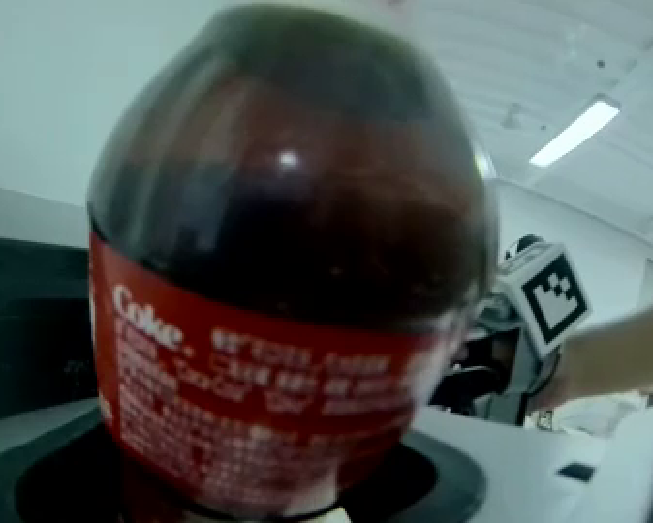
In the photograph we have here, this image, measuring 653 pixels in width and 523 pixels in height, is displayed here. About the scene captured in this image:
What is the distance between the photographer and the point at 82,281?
14.5 centimetres

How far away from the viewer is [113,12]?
1.482 ft

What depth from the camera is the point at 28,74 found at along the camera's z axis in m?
0.324

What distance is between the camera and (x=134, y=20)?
50.6 cm

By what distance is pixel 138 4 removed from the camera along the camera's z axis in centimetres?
50.2

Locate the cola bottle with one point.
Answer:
(281,274)

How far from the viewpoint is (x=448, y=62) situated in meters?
2.240

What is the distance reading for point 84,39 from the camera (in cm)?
41.1
